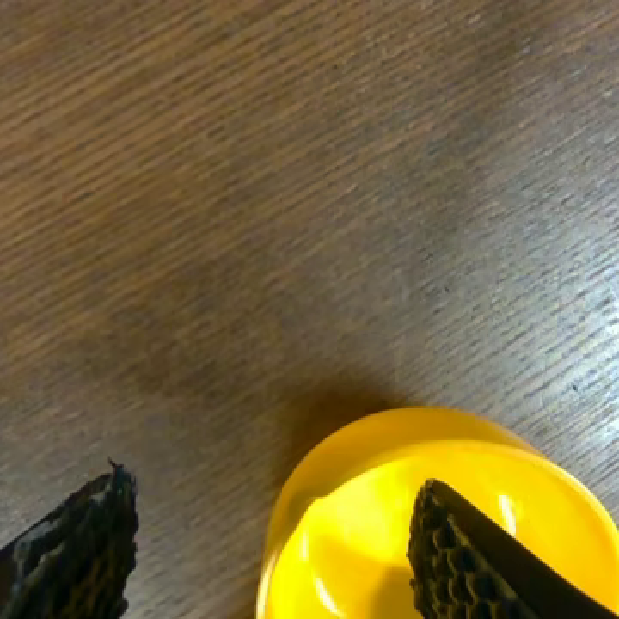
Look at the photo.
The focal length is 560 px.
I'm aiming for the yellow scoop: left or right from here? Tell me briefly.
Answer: Should be right.
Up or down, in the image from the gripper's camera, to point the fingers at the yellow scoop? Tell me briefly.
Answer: Nudge it down.
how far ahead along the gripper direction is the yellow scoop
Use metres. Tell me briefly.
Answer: Roughly 0.013m.
